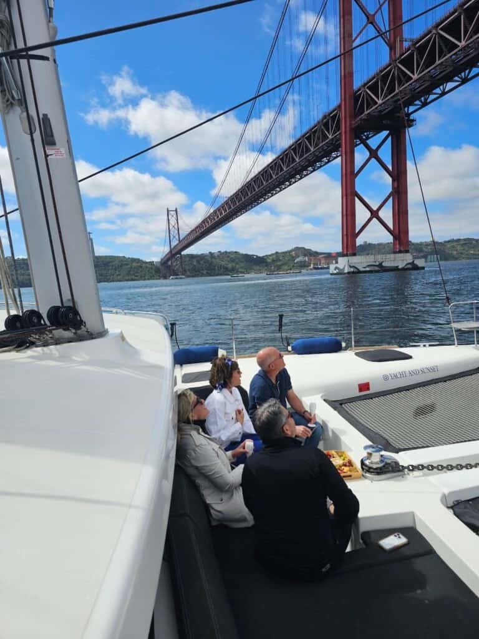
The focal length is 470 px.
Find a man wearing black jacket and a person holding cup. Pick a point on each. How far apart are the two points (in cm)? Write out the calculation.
Man wearing black jacket: pixel (295, 500), depth ≈ 219.8 cm
Person holding cup: pixel (211, 464), depth ≈ 257.7 cm
Difference in the image plane ≈ 42.2 cm
Depth difference = 257.7 − 219.8 = 37.9 cm
Distance = √(difference in the image plane² + depth difference²) = √(42.2² + 37.9²) = 56.7 cm
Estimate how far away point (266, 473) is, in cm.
223.9
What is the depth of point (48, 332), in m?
2.69
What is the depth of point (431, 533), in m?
2.52
